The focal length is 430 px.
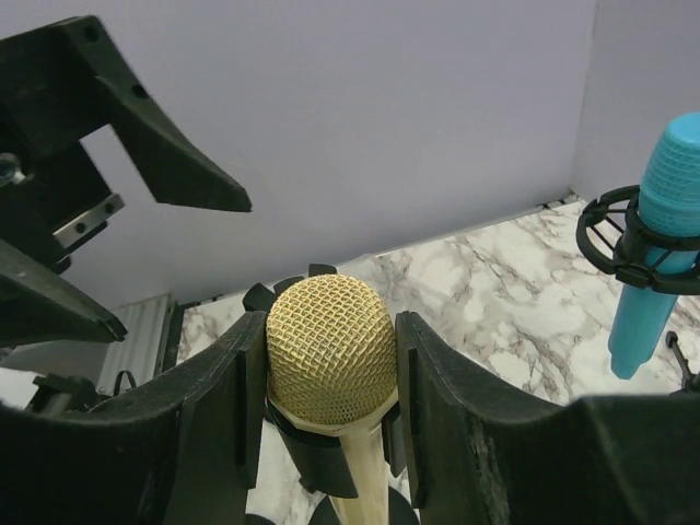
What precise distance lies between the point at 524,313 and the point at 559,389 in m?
0.117

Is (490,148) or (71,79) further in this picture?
(490,148)

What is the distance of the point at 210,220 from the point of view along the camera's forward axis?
684 mm

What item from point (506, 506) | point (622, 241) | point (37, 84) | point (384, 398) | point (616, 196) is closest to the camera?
point (506, 506)

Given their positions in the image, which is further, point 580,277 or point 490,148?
point 490,148

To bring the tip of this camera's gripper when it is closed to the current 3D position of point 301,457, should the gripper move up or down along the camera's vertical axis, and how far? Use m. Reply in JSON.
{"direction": "down", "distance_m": 0.047}

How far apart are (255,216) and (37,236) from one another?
0.488 meters

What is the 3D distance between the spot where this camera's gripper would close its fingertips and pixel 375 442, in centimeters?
4.5

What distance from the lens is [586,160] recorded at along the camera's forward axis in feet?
2.288

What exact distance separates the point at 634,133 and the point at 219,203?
59.3 cm

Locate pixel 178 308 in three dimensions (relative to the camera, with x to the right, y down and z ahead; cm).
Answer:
(-30.4, 7.7, 74.7)

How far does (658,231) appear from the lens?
251 millimetres

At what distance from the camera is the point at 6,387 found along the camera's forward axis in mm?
441

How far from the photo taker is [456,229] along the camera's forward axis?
781 mm

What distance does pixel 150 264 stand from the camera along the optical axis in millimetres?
717

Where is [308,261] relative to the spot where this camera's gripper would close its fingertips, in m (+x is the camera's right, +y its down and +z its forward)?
(-0.072, -0.025, 0.620)

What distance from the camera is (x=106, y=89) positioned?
0.693 feet

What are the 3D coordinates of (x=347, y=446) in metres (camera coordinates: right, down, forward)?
(-0.002, 0.061, 0.143)

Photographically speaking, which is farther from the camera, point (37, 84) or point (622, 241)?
point (622, 241)

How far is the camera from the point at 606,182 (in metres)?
0.667

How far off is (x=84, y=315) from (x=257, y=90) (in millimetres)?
479

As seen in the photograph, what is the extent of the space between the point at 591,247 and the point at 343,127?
428 millimetres

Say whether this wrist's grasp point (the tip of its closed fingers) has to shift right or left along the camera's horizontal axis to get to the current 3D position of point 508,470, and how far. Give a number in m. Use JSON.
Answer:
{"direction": "right", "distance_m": 0.025}

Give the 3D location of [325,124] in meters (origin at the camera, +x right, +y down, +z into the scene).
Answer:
(-0.039, -0.201, 0.613)

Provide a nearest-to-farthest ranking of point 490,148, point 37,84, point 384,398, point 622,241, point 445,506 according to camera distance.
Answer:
point 445,506
point 384,398
point 37,84
point 622,241
point 490,148

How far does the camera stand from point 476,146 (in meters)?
0.681

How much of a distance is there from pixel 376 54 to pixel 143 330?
1.854 ft
